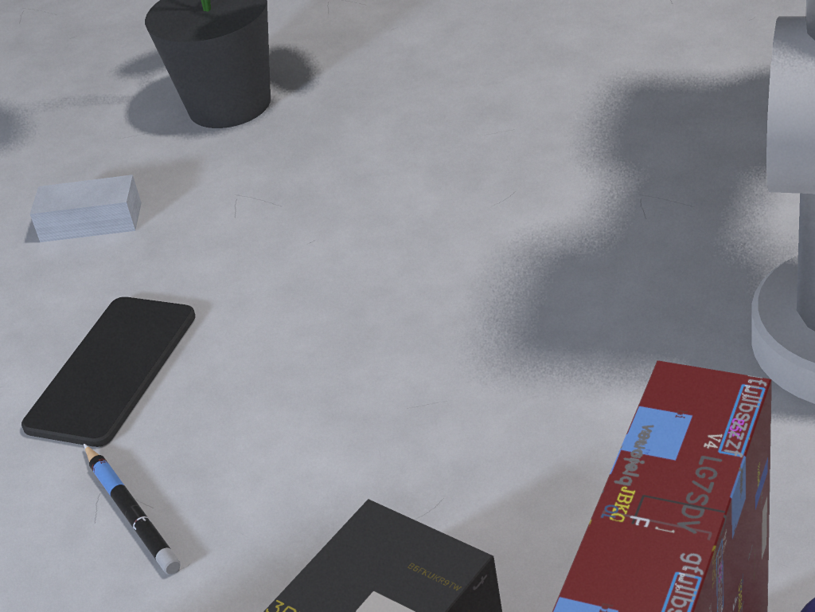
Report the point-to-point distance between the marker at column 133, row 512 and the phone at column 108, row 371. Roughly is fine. ~15 cm
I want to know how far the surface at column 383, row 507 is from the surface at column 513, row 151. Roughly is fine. ~46 cm
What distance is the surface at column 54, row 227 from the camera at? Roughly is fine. ~124 cm
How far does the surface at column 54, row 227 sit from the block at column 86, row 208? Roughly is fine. ~3 cm
